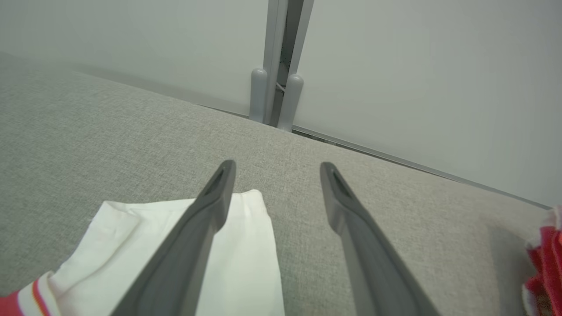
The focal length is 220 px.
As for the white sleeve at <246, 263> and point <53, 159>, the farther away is point <53, 159>.
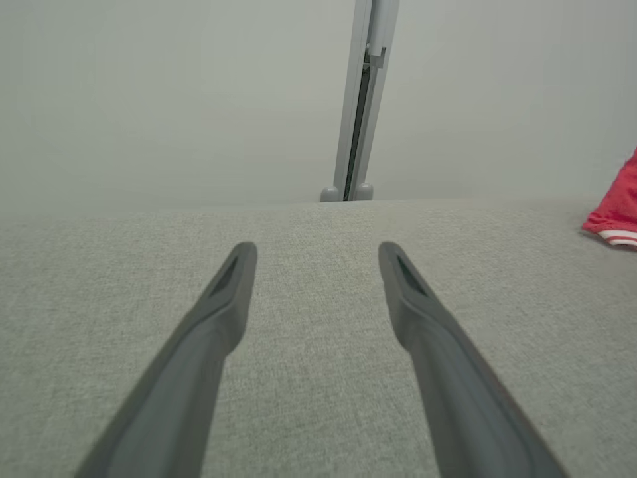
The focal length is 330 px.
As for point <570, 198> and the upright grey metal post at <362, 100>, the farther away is the upright grey metal post at <362, 100>.
